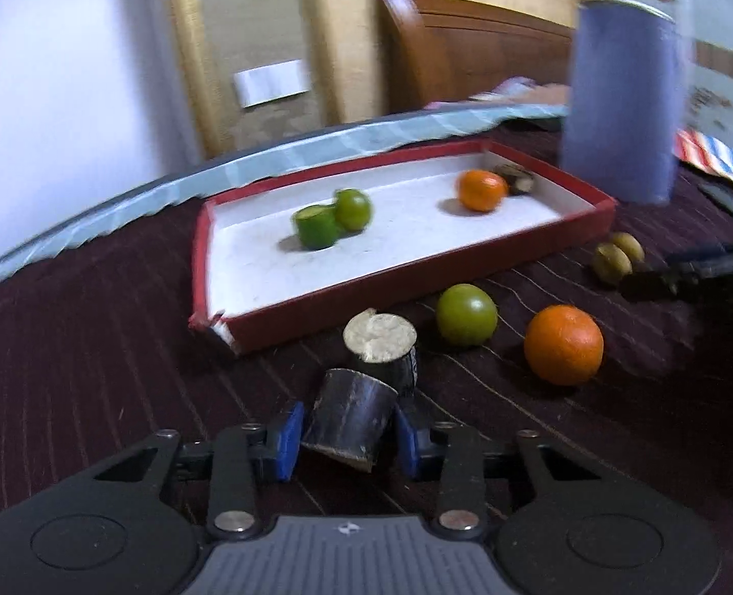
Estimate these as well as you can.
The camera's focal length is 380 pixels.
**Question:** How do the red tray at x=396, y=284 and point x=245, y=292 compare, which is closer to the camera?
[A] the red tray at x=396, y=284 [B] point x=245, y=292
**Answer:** [A] the red tray at x=396, y=284

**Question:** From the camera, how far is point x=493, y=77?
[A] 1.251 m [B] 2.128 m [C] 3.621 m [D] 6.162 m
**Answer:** [A] 1.251 m

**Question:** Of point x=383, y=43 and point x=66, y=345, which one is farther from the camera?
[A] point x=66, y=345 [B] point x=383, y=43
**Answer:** [B] point x=383, y=43

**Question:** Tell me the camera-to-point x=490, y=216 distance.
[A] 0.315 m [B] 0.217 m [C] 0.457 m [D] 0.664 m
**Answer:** [A] 0.315 m

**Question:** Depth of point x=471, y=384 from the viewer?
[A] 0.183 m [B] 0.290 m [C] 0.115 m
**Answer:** [A] 0.183 m

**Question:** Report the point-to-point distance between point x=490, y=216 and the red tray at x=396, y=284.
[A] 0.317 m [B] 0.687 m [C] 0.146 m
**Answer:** [C] 0.146 m

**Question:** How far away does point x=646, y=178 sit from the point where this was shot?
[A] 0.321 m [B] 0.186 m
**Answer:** [A] 0.321 m

